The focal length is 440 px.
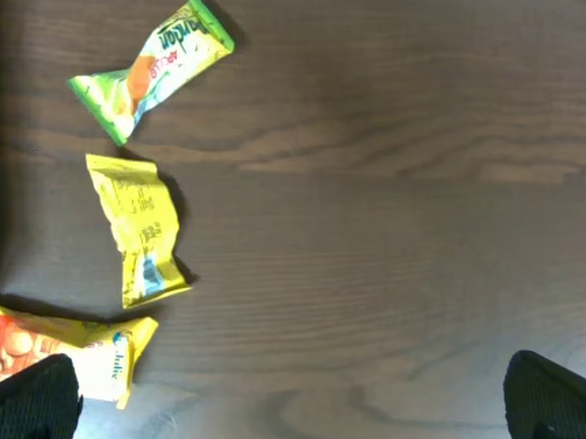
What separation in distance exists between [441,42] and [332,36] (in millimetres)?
109

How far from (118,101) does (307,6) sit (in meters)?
0.189

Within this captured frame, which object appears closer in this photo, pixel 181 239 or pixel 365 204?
pixel 181 239

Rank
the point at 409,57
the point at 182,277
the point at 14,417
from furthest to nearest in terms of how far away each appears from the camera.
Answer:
the point at 409,57
the point at 182,277
the point at 14,417

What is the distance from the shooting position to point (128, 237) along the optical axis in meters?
0.304

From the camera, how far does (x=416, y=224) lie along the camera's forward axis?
0.398 meters

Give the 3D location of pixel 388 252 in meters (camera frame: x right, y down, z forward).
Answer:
(0.083, 0.029, 0.389)

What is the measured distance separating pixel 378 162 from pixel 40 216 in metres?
0.278

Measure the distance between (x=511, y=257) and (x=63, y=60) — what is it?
424 millimetres

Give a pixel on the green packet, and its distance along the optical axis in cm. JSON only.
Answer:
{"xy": [150, 69], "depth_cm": 32.2}

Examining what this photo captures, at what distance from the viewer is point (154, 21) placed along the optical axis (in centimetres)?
35.7

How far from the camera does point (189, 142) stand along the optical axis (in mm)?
355

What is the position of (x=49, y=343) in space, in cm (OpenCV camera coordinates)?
(-16.1, 8.2, 28.6)

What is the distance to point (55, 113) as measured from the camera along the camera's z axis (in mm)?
332

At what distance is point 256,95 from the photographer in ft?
1.222

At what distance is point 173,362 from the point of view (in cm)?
33.7

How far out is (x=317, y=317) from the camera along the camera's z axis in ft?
1.209

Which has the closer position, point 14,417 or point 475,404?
point 14,417
